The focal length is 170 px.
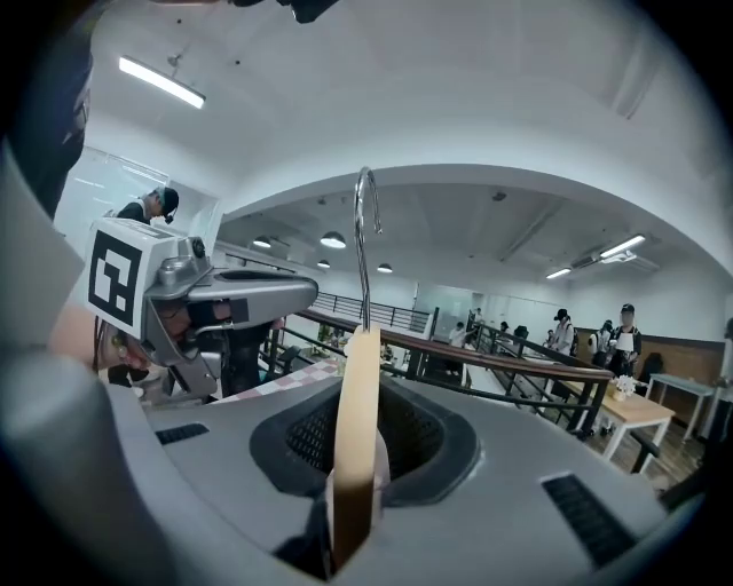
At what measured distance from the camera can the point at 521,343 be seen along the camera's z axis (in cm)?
170.9

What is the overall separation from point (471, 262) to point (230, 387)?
615.7 cm

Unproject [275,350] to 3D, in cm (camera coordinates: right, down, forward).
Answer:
(-87.1, 56.2, 146.6)

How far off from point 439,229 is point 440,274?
185.6 centimetres

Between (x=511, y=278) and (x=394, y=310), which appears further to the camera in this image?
(x=394, y=310)

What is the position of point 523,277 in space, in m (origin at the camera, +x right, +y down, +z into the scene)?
(4.879, -0.427, 4.314)

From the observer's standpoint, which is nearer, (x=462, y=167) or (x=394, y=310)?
(x=462, y=167)

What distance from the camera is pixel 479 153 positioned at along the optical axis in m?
0.823

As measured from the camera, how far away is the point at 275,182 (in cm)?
172.7

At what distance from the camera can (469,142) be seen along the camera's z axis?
856 mm

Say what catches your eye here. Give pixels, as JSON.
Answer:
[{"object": "hanger", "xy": [357, 430]}]

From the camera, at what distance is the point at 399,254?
6.083 meters

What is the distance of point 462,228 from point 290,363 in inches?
170.04

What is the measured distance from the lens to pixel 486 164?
801 mm

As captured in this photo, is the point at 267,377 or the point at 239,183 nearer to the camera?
the point at 267,377

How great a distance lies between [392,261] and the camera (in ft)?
20.317

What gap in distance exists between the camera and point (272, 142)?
2024 mm

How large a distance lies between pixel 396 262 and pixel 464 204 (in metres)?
3.428
